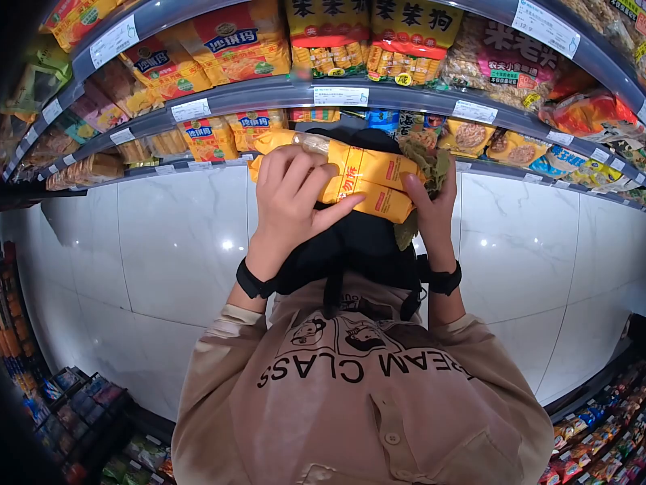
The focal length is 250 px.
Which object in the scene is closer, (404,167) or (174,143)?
(404,167)

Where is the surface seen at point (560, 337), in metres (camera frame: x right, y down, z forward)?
(1.422, 0.617, 0.897)

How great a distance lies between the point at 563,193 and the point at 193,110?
147.7 cm

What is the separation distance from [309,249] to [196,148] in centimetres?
45.7

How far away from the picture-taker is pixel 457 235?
33.35 inches

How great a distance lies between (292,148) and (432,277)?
0.246 meters

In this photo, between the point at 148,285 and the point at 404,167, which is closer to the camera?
the point at 404,167

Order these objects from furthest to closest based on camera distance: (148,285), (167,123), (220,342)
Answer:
(148,285) → (167,123) → (220,342)

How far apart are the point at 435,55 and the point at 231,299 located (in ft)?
1.531

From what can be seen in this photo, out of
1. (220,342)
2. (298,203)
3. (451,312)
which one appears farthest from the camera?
(451,312)

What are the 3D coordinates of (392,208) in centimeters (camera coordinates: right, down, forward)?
(7.4, -3.7, 25.9)

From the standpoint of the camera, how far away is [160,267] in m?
0.932

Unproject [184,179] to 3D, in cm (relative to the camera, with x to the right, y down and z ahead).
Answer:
(-58.4, -25.3, 89.3)

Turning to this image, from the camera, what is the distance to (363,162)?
0.253m

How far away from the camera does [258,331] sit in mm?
338

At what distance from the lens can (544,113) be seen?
0.968 ft

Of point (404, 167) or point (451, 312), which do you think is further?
point (451, 312)

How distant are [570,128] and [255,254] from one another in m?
0.587

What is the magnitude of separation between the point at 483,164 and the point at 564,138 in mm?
317

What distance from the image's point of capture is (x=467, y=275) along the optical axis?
2.864 feet

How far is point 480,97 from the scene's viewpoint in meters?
0.329

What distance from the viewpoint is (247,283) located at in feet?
1.011

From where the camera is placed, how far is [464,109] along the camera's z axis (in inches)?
14.14
